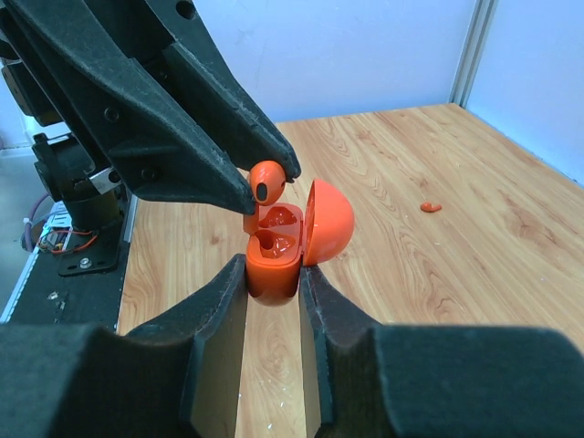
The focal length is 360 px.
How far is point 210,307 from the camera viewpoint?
90 millimetres

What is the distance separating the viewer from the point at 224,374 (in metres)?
0.09

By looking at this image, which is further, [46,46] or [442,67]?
[442,67]

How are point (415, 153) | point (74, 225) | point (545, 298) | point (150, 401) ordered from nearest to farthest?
point (150, 401) → point (545, 298) → point (74, 225) → point (415, 153)

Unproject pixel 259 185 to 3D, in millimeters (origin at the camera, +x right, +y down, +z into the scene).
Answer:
(-10, -10, 116)

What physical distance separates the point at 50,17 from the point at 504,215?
570mm

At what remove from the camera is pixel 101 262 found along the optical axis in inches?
17.76

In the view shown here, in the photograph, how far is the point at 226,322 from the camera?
9.0 cm

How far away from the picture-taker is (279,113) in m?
0.80

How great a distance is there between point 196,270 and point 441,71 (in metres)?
0.72

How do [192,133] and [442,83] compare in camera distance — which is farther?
[442,83]

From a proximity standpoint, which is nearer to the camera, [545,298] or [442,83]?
[545,298]

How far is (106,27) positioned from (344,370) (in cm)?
15.0

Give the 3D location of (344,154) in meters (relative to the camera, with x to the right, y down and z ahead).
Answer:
(0.103, -0.116, 0.666)

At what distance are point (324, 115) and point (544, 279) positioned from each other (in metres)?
0.55

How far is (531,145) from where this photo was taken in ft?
2.25

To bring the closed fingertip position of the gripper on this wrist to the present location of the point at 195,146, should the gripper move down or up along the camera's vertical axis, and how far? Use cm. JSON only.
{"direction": "up", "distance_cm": 4.3}

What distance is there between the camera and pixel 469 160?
64.4 centimetres

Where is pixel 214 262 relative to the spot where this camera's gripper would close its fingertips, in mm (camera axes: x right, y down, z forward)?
(-90, 39, 311)

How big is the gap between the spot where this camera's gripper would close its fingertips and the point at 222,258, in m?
0.33

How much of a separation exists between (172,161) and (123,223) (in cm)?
41.9

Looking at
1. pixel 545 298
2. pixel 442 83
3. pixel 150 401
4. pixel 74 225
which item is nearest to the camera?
pixel 150 401

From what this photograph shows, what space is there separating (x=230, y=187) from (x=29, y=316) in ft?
1.33

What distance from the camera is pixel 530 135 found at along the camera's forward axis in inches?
27.05

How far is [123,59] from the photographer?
12.4 cm

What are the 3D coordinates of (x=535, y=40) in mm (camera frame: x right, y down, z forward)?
(452, -324, 646)

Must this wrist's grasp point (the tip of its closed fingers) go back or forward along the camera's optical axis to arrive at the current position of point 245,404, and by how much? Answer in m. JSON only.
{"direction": "forward", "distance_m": 0.173}
